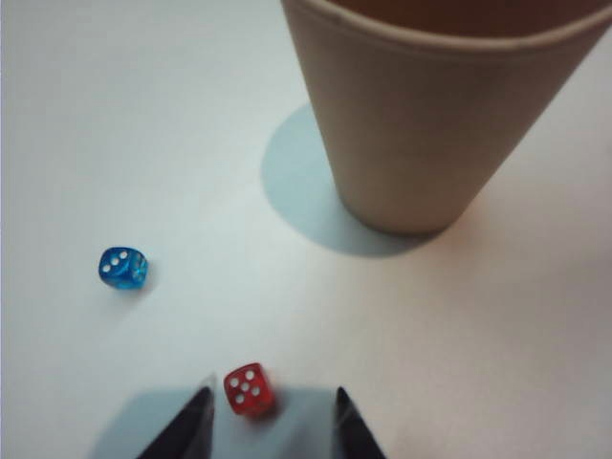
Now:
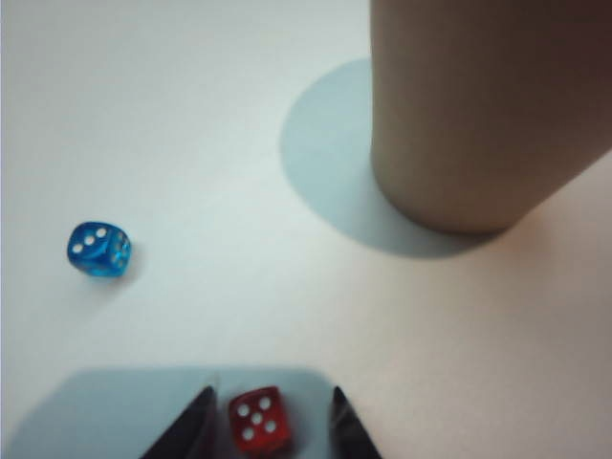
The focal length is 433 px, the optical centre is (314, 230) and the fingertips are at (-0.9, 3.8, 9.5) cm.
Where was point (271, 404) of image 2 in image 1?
[255, 375]
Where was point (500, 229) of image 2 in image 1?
[440, 228]
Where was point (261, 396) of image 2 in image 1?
[247, 370]
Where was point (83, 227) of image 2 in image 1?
[109, 251]
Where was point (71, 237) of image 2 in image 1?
[101, 260]
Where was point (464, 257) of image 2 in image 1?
[412, 254]
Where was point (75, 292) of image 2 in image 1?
[105, 303]
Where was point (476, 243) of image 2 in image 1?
[422, 241]
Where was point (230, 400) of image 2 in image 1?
[224, 377]
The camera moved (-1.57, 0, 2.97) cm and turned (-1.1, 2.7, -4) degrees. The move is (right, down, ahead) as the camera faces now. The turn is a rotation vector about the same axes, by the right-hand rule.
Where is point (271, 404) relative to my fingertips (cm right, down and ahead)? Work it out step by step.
In image 1: (255, 375)
Lens distortion: small
Without the rotation = (255, 375) rotated by (1.1, -2.7, 4) degrees = (225, 362)
Shift in x = 225 - 271 = -46 px
Pixels from centre = 225 - 314 = -89 px
Depth = (focal length * move right - pixels from centre * move ahead) / shift = (433 * (-1.57) - (-89) * 2.97) / (-46) = (-679.81 - (-264.33)) / (-46) = -415.48 / (-46) = 9.0 cm
Right of the camera = (x - centre x) * depth / focal length = (271 - 314) * 9.0 / 433 = -0.9 cm
Down from the camera = (y - centre y) * depth / focal length = (404 - 230) * 9.0 / 433 = 3.6 cm
From the fingertips = (right, down, depth) - fingertips = (-0.9, 3.6, 9.0) - (-0.9, 3.8, 9.5) = (0.0, -0.2, -0.5) cm
Would closing now pinch that exact spot? yes
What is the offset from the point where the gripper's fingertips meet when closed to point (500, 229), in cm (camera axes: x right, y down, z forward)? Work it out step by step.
In image 1: (440, 228)
Lens distortion: small
Without the rotation = (440, 228) rotated by (1.1, -2.7, 4) degrees = (418, 228)
Shift in x = 418 - 500 = -82 px
Pixels from centre = 418 - 314 = 104 px
Depth = (focal length * move right - pixels from centre * move ahead) / shift = (433 * (-1.57) - 104 * 2.97) / (-82) = (-679.81 - 308.88) / (-82) = -988.69 / (-82) = 12.1 cm
Right of the camera = (x - centre x) * depth / focal length = (500 - 314) * 12.1 / 433 = 5.2 cm
Down from the camera = (y - centre y) * depth / focal length = (229 - 230) * 12.1 / 433 = 0.0 cm
From the fingertips = (right, down, depth) - fingertips = (5.2, 0.0, 12.1) - (-0.9, 3.8, 9.5) = (6.1, -3.8, 2.6) cm
Would closing now pinch that exact spot? no
